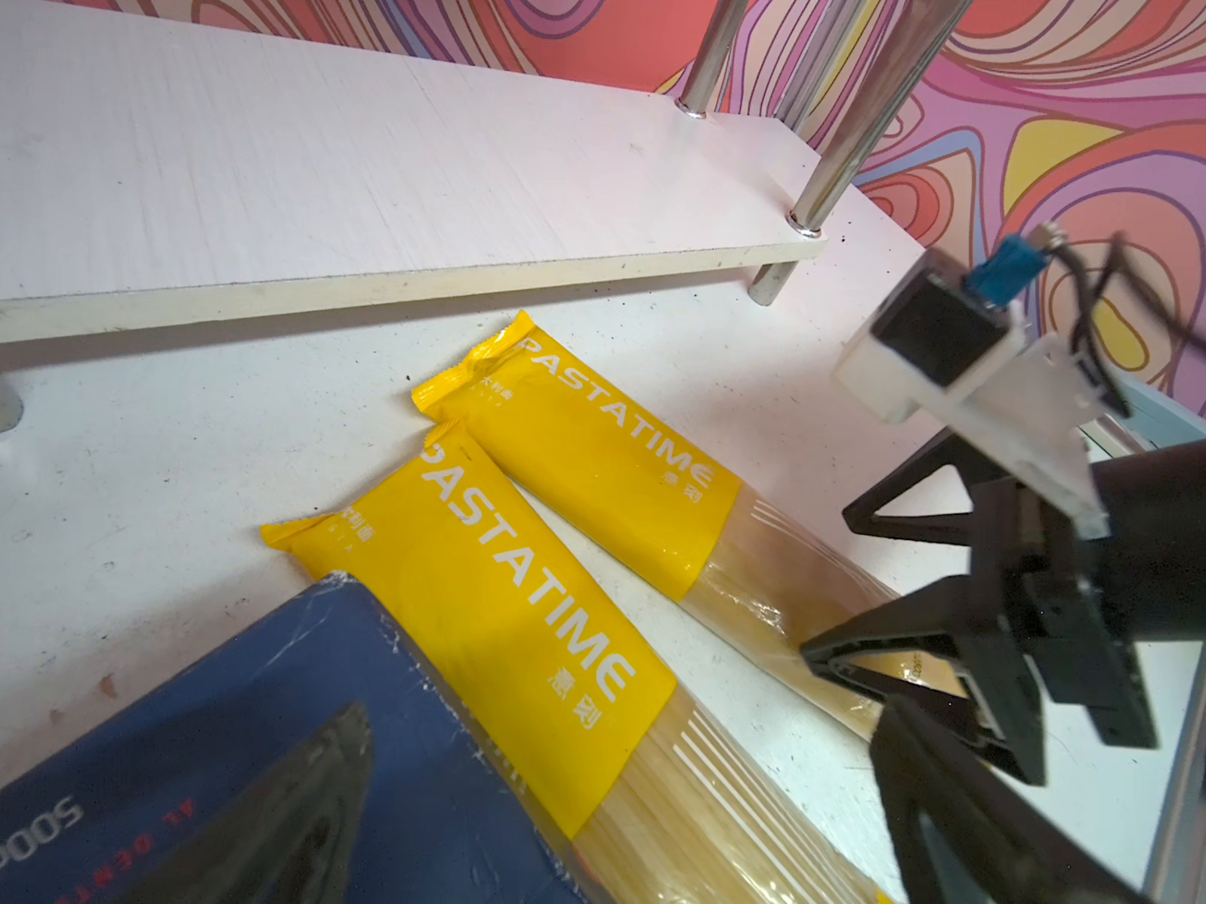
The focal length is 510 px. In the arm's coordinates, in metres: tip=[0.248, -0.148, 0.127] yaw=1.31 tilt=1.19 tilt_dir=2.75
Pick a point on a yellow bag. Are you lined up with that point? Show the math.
Yellow bag: at (602, 461)
Spot straight below the gripper: (506, 819)
Error right in the image ~ 0.024 m
Error up in the image ~ 0.133 m
Image right, in the arm's axes = (cos(yaw), sin(yaw)) = (cos(1.31), sin(1.31)) = (0.258, 0.966)
Image up, in the arm's axes = (-sin(yaw), cos(yaw)) = (-0.966, 0.258)
Move = error right * image right + error up * image up = 0.024 * (0.258, 0.966) + 0.133 * (-0.966, 0.258) = (-0.122, 0.057) m
New position = tip + move = (0.248, -0.148) + (-0.122, 0.057) = (0.126, -0.091) m
Distance to move = sqrt((-0.122)**2 + 0.057**2) = 0.135 m
Lined up (within 0.02 m)? 0.135 >= 0.02, so no
